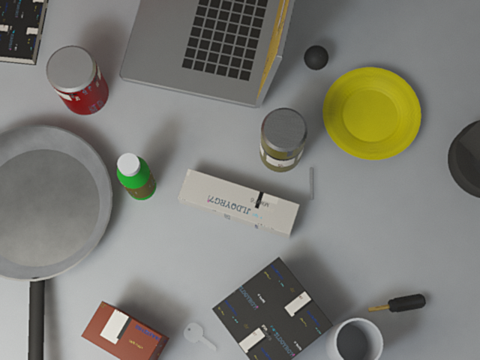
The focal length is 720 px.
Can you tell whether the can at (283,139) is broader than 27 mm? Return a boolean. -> true
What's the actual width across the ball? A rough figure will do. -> 38 mm
